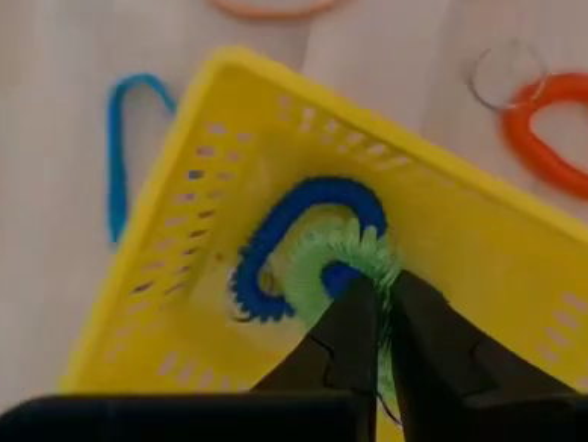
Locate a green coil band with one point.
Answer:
(321,267)

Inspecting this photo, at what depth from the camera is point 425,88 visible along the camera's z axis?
0.558ft

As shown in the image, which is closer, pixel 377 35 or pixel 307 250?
pixel 307 250

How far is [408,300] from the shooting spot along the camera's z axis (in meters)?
0.089

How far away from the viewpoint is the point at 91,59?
0.172m

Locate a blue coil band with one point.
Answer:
(284, 223)

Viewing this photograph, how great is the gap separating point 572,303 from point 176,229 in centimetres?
13.4

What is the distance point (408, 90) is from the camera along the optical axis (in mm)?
170

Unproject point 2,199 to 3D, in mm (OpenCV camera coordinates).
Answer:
(-102, -8, 180)

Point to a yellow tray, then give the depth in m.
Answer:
(576,303), 0.160 m

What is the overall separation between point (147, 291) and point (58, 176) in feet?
0.202

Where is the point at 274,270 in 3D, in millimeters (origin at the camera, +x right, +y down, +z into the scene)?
(-7, 17, 175)

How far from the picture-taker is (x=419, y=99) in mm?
171

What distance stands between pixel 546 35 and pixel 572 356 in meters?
0.113

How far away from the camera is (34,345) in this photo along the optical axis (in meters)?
0.188

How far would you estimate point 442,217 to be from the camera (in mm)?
170

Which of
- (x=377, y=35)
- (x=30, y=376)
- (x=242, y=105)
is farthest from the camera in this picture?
(x=30, y=376)

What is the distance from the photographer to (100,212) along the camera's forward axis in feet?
0.590

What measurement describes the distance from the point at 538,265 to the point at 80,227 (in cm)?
16.3

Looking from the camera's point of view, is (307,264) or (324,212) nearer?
(307,264)
